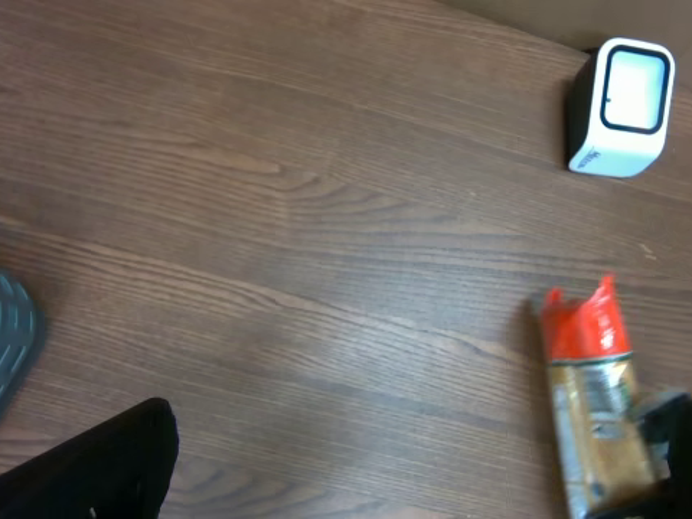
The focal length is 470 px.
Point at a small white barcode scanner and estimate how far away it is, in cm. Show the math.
Location: (617, 105)
Endpoints: (608, 175), (626, 39)
Size in the image = √((626 − 608)² + (175 − 39)²) = 137 px
True size ≈ 13.7 cm
Distance = focal length × true size ÷ size in the image = 470 × 13.7 ÷ 137 = 47.0 cm
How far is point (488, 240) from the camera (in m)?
0.492
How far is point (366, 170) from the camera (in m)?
0.483
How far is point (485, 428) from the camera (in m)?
0.449
